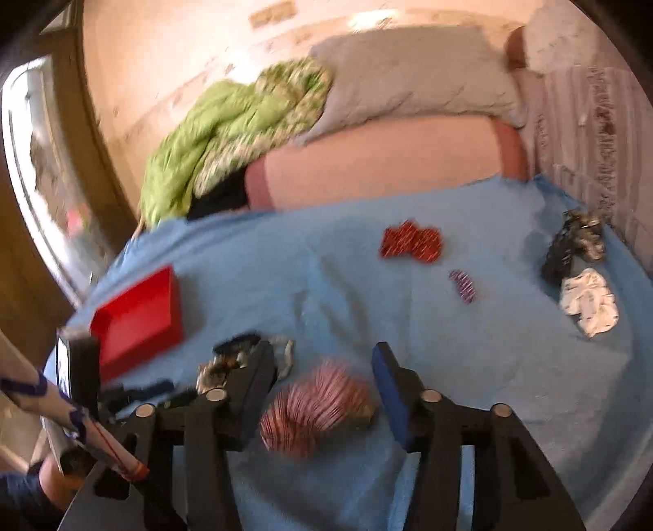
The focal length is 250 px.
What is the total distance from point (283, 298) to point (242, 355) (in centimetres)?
10.9

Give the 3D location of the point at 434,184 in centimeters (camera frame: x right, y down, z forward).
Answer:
(27.9, -24.2, 54.3)

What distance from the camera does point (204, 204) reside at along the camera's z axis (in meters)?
0.749

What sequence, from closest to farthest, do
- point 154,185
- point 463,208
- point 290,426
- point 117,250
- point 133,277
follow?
1. point 290,426
2. point 463,208
3. point 133,277
4. point 154,185
5. point 117,250

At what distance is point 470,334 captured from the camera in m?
0.218

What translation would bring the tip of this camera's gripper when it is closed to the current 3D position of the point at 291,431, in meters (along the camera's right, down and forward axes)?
(-0.022, 0.067, 0.021)

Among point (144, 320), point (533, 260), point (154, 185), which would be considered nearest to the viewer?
point (533, 260)

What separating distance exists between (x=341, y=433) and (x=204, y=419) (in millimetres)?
150

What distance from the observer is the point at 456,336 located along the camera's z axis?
0.729 feet

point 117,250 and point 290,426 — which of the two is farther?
point 117,250

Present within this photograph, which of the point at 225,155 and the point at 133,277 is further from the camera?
the point at 225,155

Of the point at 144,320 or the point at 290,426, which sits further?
the point at 144,320

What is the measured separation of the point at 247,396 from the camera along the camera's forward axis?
80mm

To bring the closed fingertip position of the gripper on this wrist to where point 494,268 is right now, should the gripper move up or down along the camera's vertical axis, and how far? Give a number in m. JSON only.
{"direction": "up", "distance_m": 0.054}

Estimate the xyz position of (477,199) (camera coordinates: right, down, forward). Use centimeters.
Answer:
(33.0, -17.3, 43.8)

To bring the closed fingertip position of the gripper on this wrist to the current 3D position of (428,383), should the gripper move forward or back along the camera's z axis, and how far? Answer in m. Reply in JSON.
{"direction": "forward", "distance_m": 0.064}

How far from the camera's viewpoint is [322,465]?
15.8 cm

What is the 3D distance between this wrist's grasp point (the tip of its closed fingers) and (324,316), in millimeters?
169

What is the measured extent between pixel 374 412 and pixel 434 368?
2.82 inches

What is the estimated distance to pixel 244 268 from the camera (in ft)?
1.464

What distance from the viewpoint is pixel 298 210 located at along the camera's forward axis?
0.633m

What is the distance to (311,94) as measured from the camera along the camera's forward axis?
51.2 cm

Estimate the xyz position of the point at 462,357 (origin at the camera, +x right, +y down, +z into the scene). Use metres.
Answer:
(0.132, 0.071, 0.202)

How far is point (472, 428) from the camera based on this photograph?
2.37 inches

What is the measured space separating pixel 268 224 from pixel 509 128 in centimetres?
70.9

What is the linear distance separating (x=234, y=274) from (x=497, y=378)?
428mm

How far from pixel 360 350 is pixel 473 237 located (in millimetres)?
263
